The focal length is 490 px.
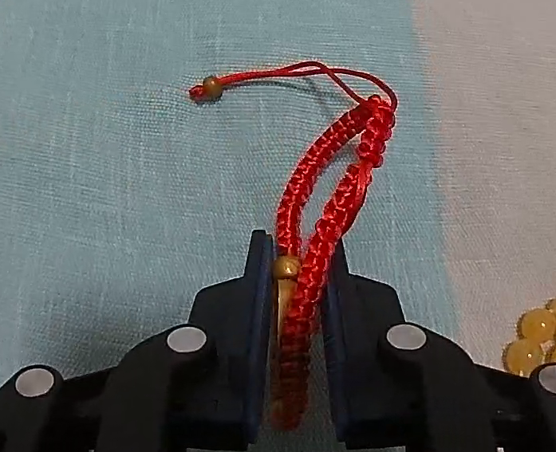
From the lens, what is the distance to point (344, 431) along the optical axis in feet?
0.232

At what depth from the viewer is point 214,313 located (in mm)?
92

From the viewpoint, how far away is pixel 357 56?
0.143m

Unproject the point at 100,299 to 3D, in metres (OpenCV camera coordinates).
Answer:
(-0.045, 0.020, 0.119)

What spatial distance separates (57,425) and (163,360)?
0.020m

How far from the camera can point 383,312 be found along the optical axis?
0.089m

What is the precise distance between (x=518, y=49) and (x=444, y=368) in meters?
0.127

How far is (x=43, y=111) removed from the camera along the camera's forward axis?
132mm

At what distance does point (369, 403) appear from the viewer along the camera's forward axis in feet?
0.234

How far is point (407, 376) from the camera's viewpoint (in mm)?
74

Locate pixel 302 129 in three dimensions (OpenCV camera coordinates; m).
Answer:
(0.007, -0.027, 0.135)

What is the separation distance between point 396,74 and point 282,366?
0.092 metres

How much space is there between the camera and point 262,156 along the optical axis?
13.2 cm

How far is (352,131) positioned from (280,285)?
0.150 feet

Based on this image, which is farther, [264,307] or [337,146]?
[337,146]

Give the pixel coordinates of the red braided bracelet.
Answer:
(329,166)

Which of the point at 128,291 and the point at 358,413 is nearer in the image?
the point at 358,413

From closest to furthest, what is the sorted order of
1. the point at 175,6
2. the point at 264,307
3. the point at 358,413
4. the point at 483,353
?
1. the point at 358,413
2. the point at 264,307
3. the point at 483,353
4. the point at 175,6
